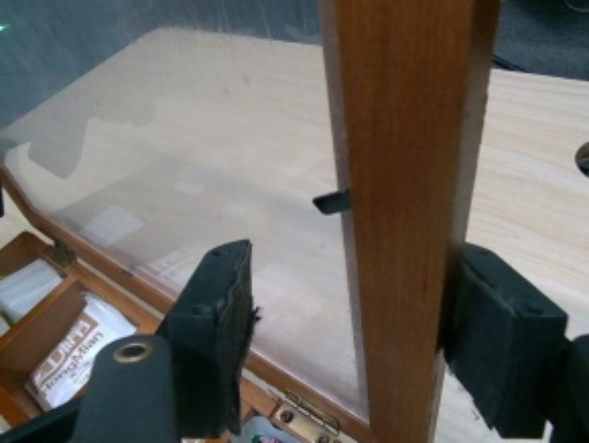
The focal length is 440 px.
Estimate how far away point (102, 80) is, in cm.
9.8
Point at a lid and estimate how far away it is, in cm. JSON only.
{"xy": [187, 80], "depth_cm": 7.9}
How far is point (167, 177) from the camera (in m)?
0.112
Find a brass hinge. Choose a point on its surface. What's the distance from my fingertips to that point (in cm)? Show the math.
Where the fingertips would meet: at (340, 269), depth ~ 11.2 cm
Brass hinge: at (301, 419), depth ~ 16.0 cm
Ahead = object depth - fingertip depth = 16.0 - 11.2 = 4.8 cm
Right of the fingertips ~ -1.0 cm
Down from the fingertips ~ 5.8 cm
Straight-line distance = sqrt(ahead**2 + right**2 + down**2) = sqrt(4.8**2 + (-1.0)**2 + 5.8**2) = 7.6 cm
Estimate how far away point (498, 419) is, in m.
0.072
